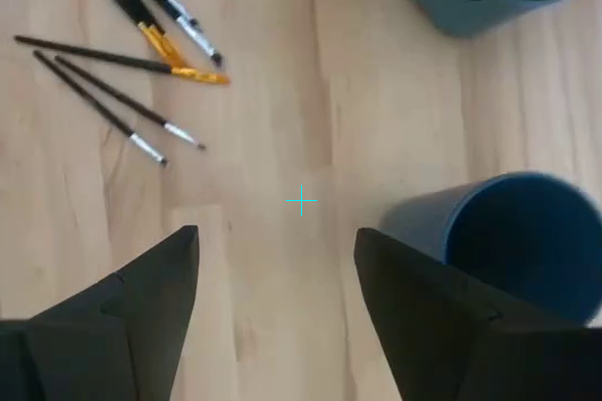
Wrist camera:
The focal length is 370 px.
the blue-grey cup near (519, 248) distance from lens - 217 millimeters
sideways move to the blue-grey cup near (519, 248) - 150 millimeters to the right
